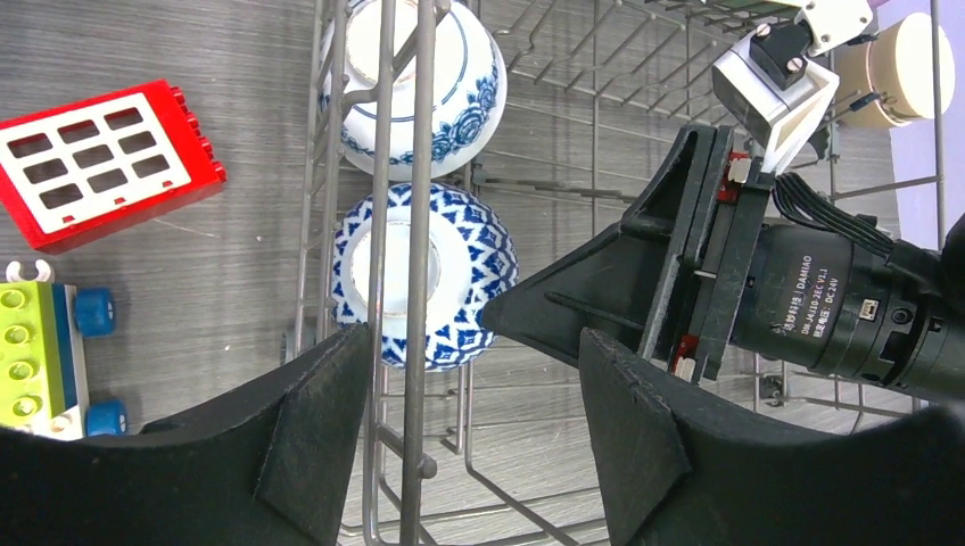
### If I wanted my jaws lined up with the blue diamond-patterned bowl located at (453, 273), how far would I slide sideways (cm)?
Left 1.2 centimeters

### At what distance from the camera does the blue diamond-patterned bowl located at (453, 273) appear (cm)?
Around 25.0 centimeters

